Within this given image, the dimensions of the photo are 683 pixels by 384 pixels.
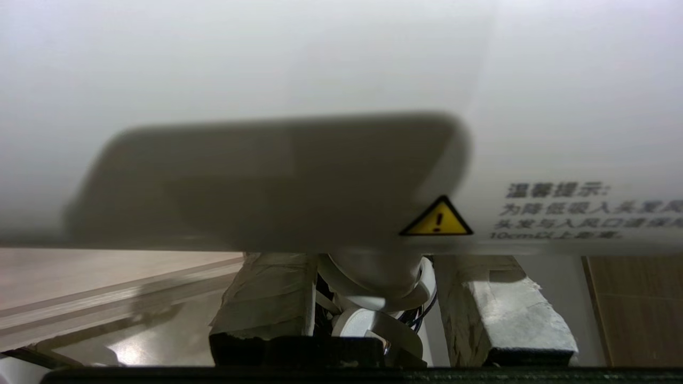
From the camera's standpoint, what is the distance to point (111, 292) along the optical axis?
58.7cm

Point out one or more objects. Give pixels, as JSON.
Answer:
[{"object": "hair dryer", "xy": [342, 80]}]
